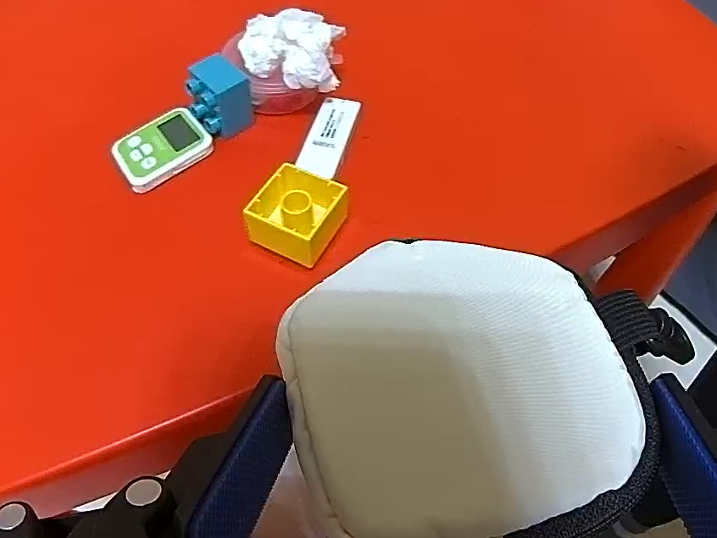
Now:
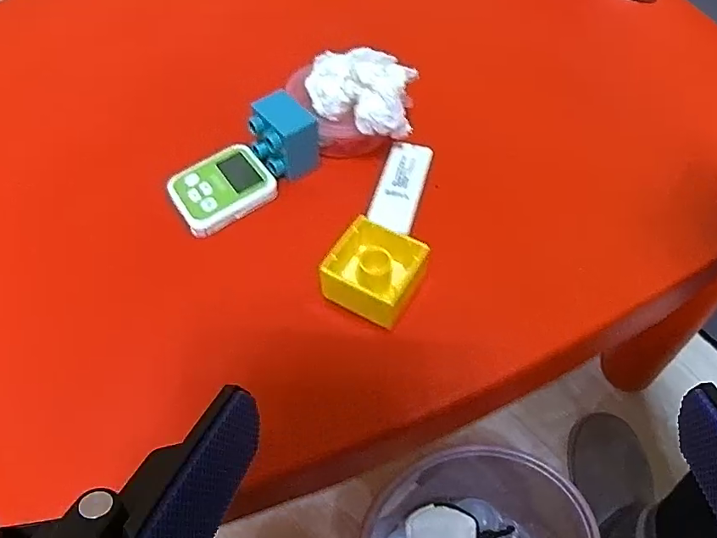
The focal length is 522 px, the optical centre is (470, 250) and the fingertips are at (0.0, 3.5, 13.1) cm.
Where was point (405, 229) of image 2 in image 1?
[330, 174]
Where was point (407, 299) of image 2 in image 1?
[328, 237]
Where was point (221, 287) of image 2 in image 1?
[158, 238]
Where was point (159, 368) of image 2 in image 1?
[101, 317]
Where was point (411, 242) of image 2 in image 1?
[332, 184]
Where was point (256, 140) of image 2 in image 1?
[193, 101]
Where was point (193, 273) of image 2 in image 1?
[134, 227]
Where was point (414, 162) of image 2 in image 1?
[343, 114]
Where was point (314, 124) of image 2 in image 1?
[245, 82]
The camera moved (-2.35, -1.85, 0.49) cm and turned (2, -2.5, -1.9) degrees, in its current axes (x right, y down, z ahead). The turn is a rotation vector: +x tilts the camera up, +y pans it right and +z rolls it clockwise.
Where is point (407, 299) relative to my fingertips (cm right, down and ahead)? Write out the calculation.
In image 1: (328, 237)
Lens distortion: small
With the camera's turn undone = (328, 237) rotated by (-2, 2.5, 1.9) degrees = (352, 251)
Disparity in x = 352 − 407 = -55 px
Pixels from centre = 352 − 470 = -118 px
Depth = (focal length × move right − pixels from centre × move ahead) / disparity = (522 × (-2.35) − (-118) × 0.49) / (-55) = (-1226.7 − (-57.82)) / (-55) = -1168.88 / (-55) = 21.3 cm
Right of the camera = (x − centre x) × depth / focal length = (407 − 470) × 21.3 / 522 = -2.6 cm
Down from the camera = (y − centre y) × depth / focal length = (299 − 250) × 21.3 / 522 = 2.0 cm
From the fingertips = (right, down, depth) − fingertips = (-2.6, 2.0, 21.3) − (0.0, 3.5, 13.1) = (-2.6, -1.5, 8.2) cm
If I closed now, would that point be between the fingertips? no
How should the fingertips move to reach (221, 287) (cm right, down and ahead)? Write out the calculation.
In image 1: (158, 238)
Lens distortion: too large to triangulate
Estimated depth ≈ 20.2 cm
Right of the camera ≈ -10.5 cm
Down from the camera ≈ 1.5 cm
From the fingertips = (right, down, depth) − fingertips = (-10.5, 1.5, 20.2) − (0.0, 3.5, 13.1) = (-10.5, -2.0, 7.1) cm
If I closed now, would that point be between the fingertips? no
